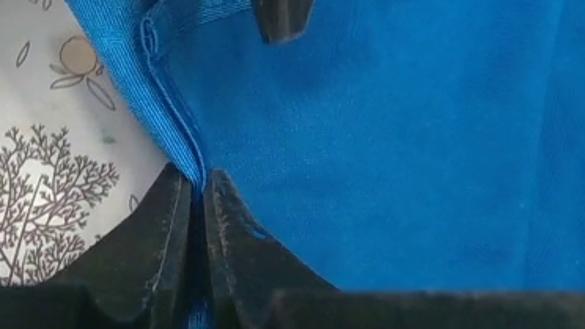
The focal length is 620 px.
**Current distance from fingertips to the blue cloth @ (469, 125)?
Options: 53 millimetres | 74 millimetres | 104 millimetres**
104 millimetres

